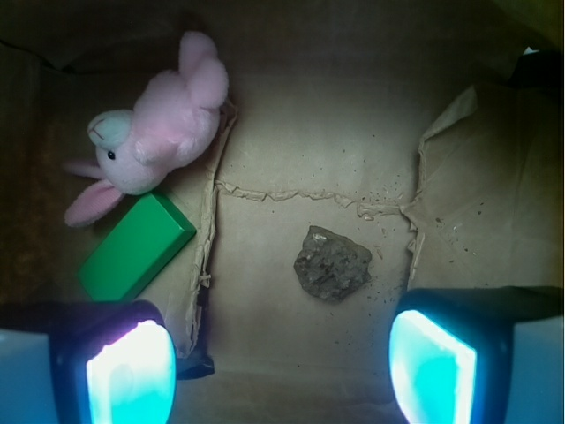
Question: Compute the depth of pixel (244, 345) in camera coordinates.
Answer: Looks like 15.6 cm.

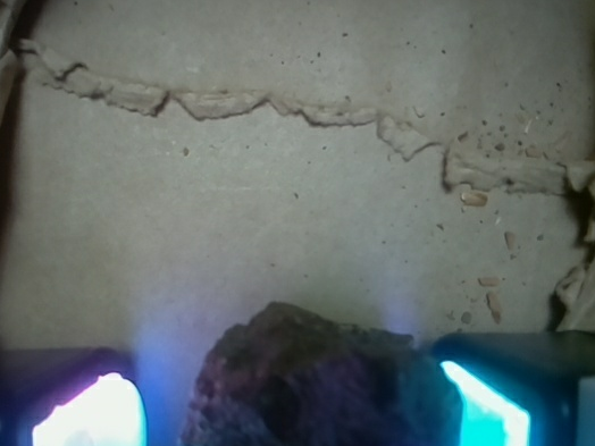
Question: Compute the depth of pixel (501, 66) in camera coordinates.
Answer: Looks like 6.8 cm.

